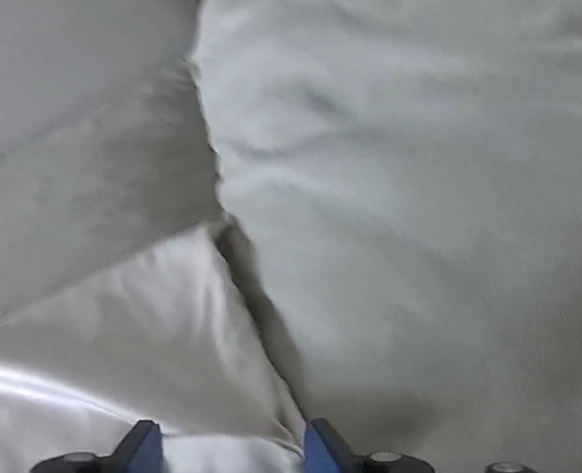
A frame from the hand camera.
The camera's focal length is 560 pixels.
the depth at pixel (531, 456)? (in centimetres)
Roughly 17.1 centimetres.
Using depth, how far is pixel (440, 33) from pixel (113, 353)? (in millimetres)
They're about 264 millimetres apart.
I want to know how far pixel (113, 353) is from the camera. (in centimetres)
Depth: 30.9 centimetres.
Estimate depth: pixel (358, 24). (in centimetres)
It's about 33.5 centimetres away.
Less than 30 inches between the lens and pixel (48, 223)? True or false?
True
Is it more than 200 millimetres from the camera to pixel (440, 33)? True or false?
True
